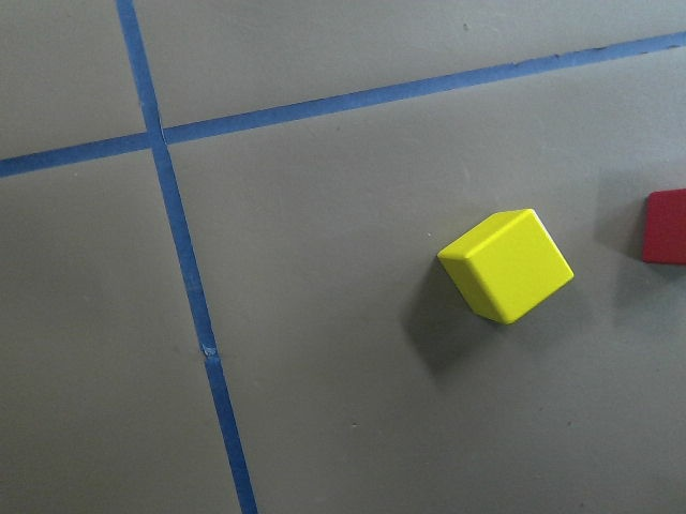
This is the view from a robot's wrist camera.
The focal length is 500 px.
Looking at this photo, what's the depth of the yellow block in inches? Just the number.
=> 11.1
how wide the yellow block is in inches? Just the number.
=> 2.5
